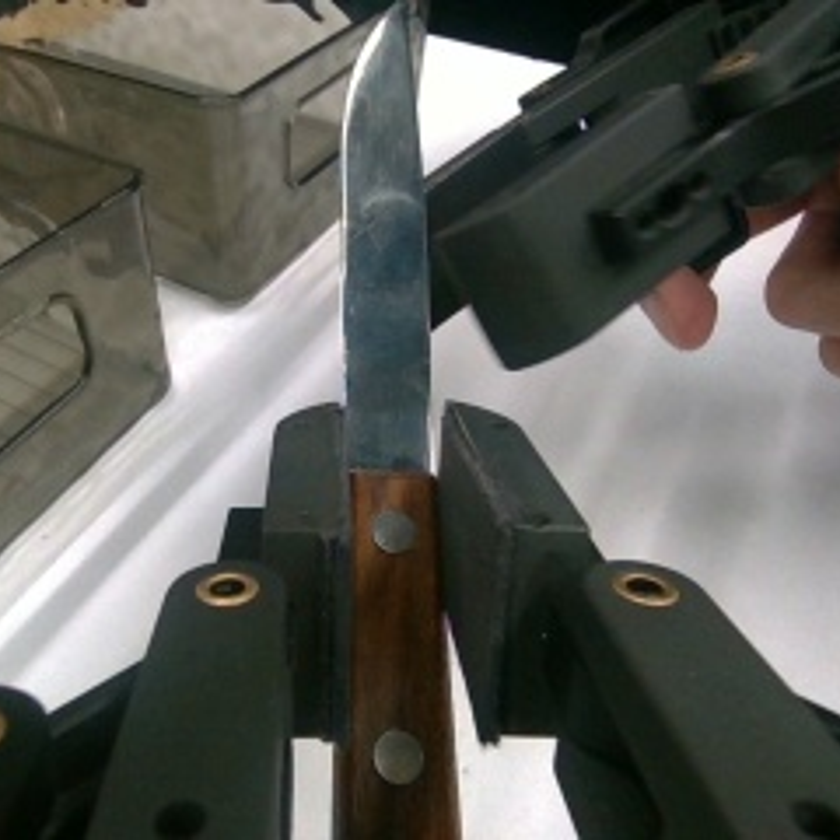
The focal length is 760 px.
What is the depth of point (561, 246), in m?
0.105
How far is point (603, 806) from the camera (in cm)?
6.1
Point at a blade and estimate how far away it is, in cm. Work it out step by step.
Position in the image: (386, 271)
Edges: (345, 240), (426, 239)
Size in the image = √((426 - 345)² + (240 - 239)²) = 81 px
True size ≈ 1.3 cm
Distance from the camera = focal length · true size / size in the image = 760 · 1.3 / 81 = 12.2 cm
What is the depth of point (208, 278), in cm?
27.2
